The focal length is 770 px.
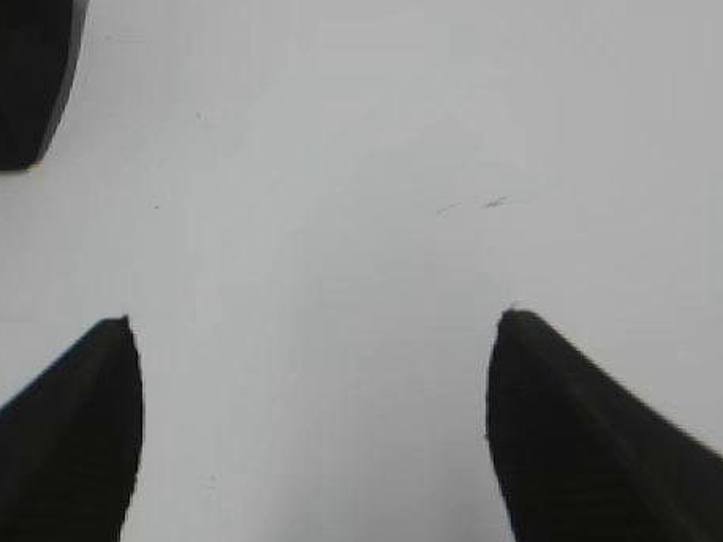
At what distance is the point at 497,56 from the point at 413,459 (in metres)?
0.228

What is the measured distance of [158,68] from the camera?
1.379 feet

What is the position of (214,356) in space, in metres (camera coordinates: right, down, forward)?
(-0.065, 0.038, 0.343)

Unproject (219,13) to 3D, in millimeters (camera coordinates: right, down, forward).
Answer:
(-83, -150, 441)

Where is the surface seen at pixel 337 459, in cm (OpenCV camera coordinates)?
(-1.0, 7.7, 32.5)

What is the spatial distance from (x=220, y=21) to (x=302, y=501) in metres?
0.272

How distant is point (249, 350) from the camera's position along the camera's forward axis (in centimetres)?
34.5

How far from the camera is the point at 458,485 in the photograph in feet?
1.053

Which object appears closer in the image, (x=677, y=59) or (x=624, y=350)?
(x=624, y=350)

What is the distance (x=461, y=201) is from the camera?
0.384 m

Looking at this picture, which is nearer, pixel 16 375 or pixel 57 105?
pixel 16 375

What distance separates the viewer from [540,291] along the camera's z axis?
0.360 metres

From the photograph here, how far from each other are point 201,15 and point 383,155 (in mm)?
145

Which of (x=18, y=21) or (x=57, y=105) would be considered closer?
(x=18, y=21)

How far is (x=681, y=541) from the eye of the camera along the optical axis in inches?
2.69

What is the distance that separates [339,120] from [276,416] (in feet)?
0.528

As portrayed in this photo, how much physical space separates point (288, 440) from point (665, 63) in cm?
28.5

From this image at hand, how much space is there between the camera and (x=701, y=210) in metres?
0.380

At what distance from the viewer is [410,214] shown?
1.247 feet

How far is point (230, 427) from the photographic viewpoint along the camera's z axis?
1.080 feet

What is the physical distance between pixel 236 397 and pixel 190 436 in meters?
0.025
